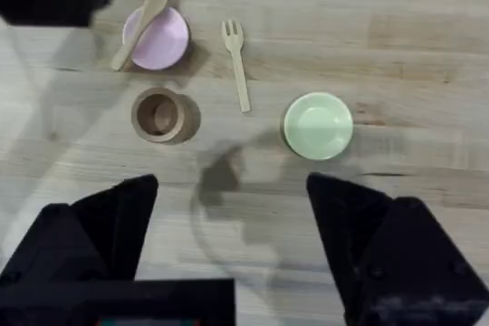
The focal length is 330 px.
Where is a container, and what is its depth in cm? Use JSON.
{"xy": [158, 114], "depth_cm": 39.0}
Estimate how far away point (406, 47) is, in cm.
39.4
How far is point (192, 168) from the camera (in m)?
0.40
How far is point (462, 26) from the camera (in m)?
0.39
